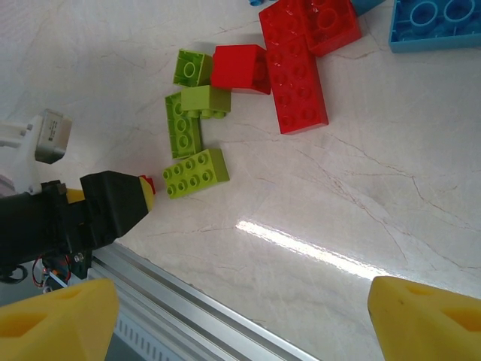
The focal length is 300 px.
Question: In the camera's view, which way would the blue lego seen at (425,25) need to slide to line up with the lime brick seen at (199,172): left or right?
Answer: Left.

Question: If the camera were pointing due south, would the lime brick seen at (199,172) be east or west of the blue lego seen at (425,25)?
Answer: East.

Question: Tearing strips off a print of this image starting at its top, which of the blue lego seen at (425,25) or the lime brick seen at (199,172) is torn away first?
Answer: The blue lego.

